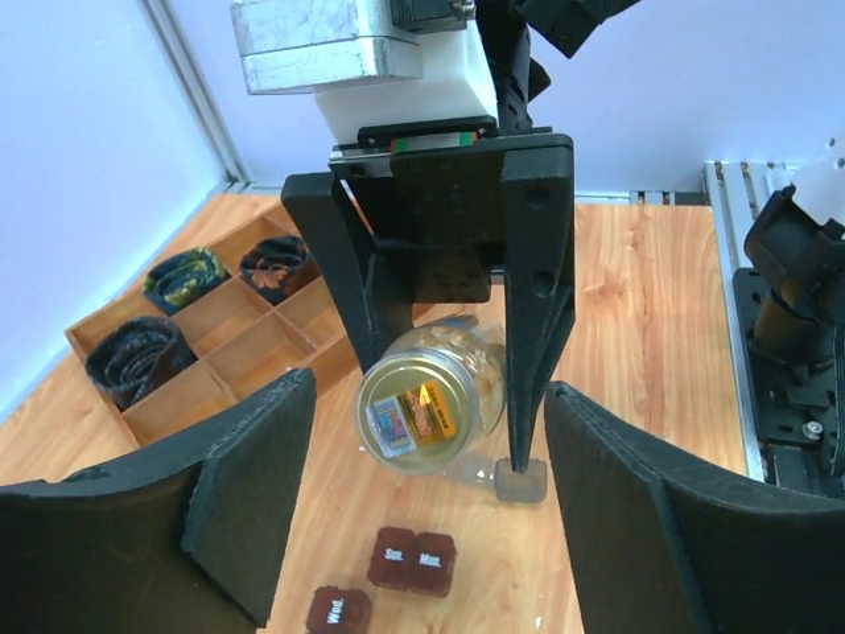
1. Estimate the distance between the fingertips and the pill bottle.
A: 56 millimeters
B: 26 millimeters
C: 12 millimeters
C: 12 millimeters
